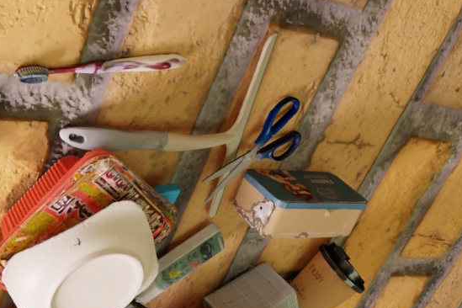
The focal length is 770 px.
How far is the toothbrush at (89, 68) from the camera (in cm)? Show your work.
Edge pixels: (14, 75), (185, 61)
Physical size parallel to the image plane: about 17.2 cm
Size in the image = sqrt((185 - 14)^2 + (75 - 61)^2) = 172 px
Distance = focal length * physical size / size in the image = 770 * 17.2 / 172 = 77.0 cm
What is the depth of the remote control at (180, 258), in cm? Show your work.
Edge pixels: (136, 298), (223, 237)
Physical size parallel to the image plane: about 13.8 cm
Size in the image = sqrt((223 - 136)^2 + (298 - 237)^2) = 106 px
Distance = focal length * physical size / size in the image = 770 * 13.8 / 106 = 100.2 cm
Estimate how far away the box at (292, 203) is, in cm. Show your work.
Edge pixels: (234, 200), (366, 206)
Physical size parallel to the image plane: about 17.3 cm
Size in the image = sqrt((366 - 234)^2 + (206 - 200)^2) = 132 px
Distance = focal length * physical size / size in the image = 770 * 17.3 / 132 = 100.9 cm
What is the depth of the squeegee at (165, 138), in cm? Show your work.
Edge pixels: (59, 134), (277, 35)
Physical size parallel to the image plane: about 26.5 cm
Size in the image = sqrt((277 - 59)^2 + (134 - 35)^2) = 239 px
Distance = focal length * physical size / size in the image = 770 * 26.5 / 239 = 85.4 cm
